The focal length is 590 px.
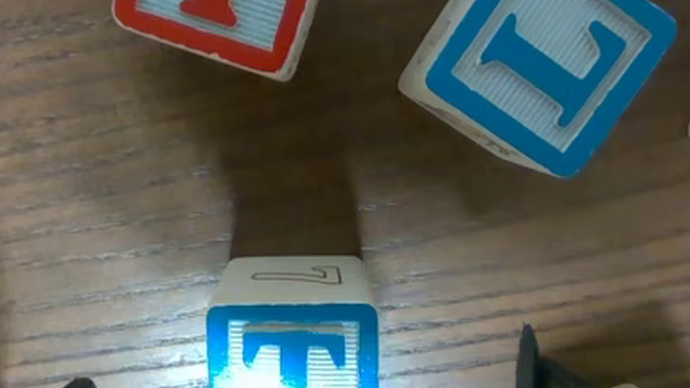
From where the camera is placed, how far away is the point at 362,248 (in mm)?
130

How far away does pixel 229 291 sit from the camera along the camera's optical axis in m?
0.104

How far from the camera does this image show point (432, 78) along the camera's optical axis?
9.4 cm

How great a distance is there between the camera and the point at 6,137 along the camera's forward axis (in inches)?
4.76

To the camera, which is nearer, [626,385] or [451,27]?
[451,27]

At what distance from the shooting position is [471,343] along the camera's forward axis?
135 millimetres

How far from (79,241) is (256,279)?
44mm

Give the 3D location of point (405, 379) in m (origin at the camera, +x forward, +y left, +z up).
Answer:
(0.135, -0.014, -0.043)

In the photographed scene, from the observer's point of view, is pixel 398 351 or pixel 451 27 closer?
pixel 451 27

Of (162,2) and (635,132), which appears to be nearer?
(162,2)

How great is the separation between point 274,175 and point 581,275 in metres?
0.072

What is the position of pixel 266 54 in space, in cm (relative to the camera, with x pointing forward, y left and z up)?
(9.1, 1.2, 2.2)

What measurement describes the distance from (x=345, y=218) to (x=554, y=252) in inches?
1.84

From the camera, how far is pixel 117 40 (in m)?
0.119

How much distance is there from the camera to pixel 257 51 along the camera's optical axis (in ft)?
0.300

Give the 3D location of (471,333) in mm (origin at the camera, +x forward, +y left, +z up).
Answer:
(134, -28, -32)

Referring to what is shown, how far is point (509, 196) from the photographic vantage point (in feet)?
0.425

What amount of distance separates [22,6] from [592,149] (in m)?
0.113

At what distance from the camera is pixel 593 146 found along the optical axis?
9.7 cm

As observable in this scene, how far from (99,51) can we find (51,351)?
2.73 inches

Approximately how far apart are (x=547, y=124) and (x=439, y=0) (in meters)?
0.040
